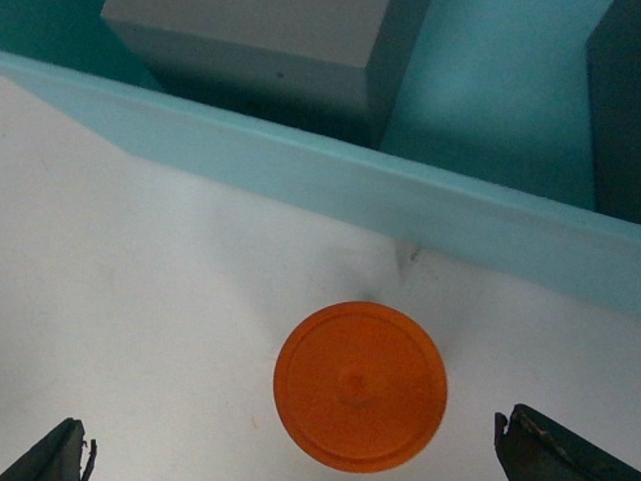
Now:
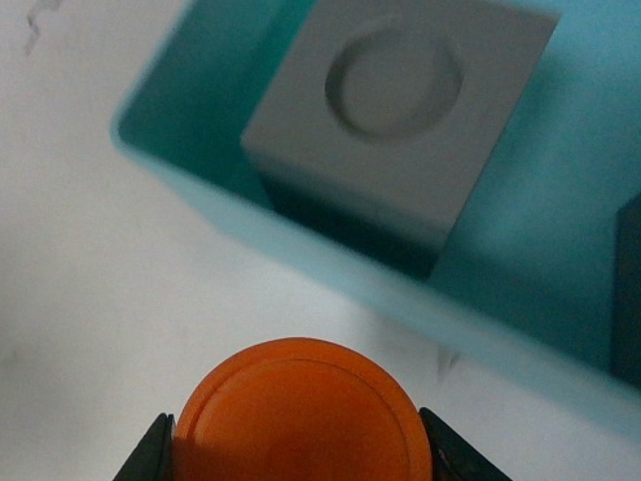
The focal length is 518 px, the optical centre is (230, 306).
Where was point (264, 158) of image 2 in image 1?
[135, 33]
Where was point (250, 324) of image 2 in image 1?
[181, 253]
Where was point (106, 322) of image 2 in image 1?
[26, 279]
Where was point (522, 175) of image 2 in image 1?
[468, 20]
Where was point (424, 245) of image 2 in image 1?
[347, 109]
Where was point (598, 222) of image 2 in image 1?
[565, 58]
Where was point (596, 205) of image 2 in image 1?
[560, 38]
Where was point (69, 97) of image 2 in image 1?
out of view
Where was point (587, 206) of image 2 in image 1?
[549, 42]
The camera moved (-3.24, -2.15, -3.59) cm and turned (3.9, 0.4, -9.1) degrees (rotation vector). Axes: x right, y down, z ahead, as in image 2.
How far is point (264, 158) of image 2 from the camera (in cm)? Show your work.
Match in image 1: (135, 33)
Lens distortion: small
Corrected for the turn = (135, 33) rotated by (-3.9, -0.4, 9.1) degrees = (175, 65)
Parallax in y = 65 − 158 = -93 px
Pixels from centre = 65 − 306 = -241 px
Depth = (focal length × move down − pixels from centre × move ahead) / parallax = (518 × (-2.15) − (-241) × (-3.59)) / (-93) = (-1113.7 − 865.19) / (-93) = -1978.89 / (-93) = 21.3 cm
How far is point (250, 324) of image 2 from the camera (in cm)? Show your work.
Match in image 1: (181, 253)
Lens distortion: small
Corrected for the turn = (181, 253) rotated by (-3.9, -0.4, 9.1) degrees = (184, 281)
Parallax in x = 184 − 250 = -66 px
Pixels from centre = 184 − 230 = -46 px
Depth = (focal length × move right − pixels from centre × move ahead) / parallax = (518 × (-3.24) − (-46) × (-3.59)) / (-66) = (-1678.32 − 165.14) / (-66) = -1843.46 / (-66) = 27.9 cm
